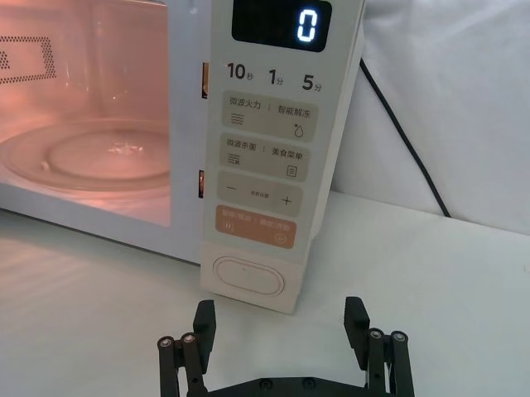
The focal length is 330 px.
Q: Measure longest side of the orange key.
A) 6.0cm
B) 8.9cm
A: A) 6.0cm
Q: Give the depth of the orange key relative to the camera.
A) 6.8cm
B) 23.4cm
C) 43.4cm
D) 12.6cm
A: B) 23.4cm
